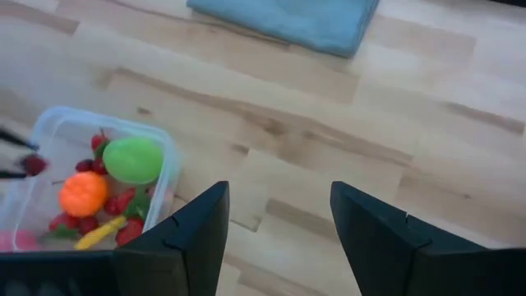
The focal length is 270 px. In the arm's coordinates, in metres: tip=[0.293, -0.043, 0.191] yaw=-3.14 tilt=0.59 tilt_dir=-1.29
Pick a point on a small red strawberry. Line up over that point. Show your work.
Small red strawberry: at (88, 223)
Going straight down, the gripper lands at: (302, 199)
Error right in the image ≈ -0.247 m
Error up in the image ≈ -0.030 m
Image right, in the arm's axes = (cos(yaw), sin(yaw)) = (cos(-3.14), sin(-3.14)) = (-1.000, -0.002)
Image up, in the arm's axes = (-sin(yaw), cos(yaw)) = (0.002, -1.000)
Move = error right · image right + error up · image up = -0.247 · (-1.000, -0.002) + (-0.030) · (0.002, -1.000) = (0.247, 0.030) m
New position = tip + move = (0.293, -0.043) + (0.247, 0.030) = (0.540, -0.013) m
Length of the move = √(0.247² + 0.030²) = 0.249 m
Lined up before moving (within 0.02 m)? 0.249 ≥ 0.02, so no
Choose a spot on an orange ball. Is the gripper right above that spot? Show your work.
Orange ball: at (83, 194)
Going straight down, the gripper lands at: (302, 199)
Error right in the image ≈ -0.243 m
Error up in the image ≈ 0.002 m
Image right, in the arm's axes = (cos(yaw), sin(yaw)) = (cos(-3.14), sin(-3.14)) = (-1.000, -0.002)
Image up, in the arm's axes = (-sin(yaw), cos(yaw)) = (0.002, -1.000)
Move = error right · image right + error up · image up = -0.243 · (-1.000, -0.002) + 0.002 · (0.002, -1.000) = (0.243, -0.002) m
New position = tip + move = (0.293, -0.043) + (0.243, -0.002) = (0.536, -0.045) m
Length of the move = √(0.243² + (-0.002)²) = 0.243 m
Lined up (within 0.02 m)? 0.243 ≥ 0.02, so no
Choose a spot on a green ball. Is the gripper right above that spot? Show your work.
Green ball: at (132, 155)
Going straight down, the gripper lands at: (302, 199)
Error right in the image ≈ -0.181 m
Error up in the image ≈ 0.044 m
Image right, in the arm's axes = (cos(yaw), sin(yaw)) = (cos(-3.14), sin(-3.14)) = (-1.000, -0.002)
Image up, in the arm's axes = (-sin(yaw), cos(yaw)) = (0.002, -1.000)
Move = error right · image right + error up · image up = -0.181 · (-1.000, -0.002) + 0.044 · (0.002, -1.000) = (0.181, -0.044) m
New position = tip + move = (0.293, -0.043) + (0.181, -0.044) = (0.474, -0.087) m
Length of the move = √(0.181² + (-0.044)²) = 0.186 m
Lined up (within 0.02 m)? 0.186 ≥ 0.02, so no
